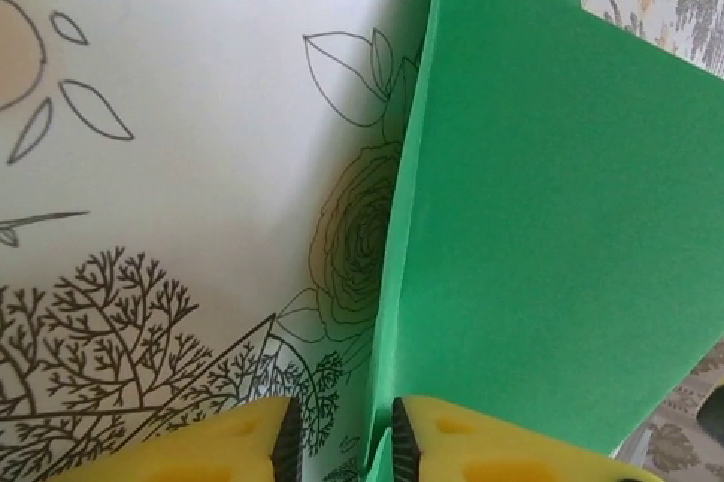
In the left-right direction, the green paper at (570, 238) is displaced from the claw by 4.2 cm to the right.
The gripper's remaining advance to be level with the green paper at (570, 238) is 2.6 cm.
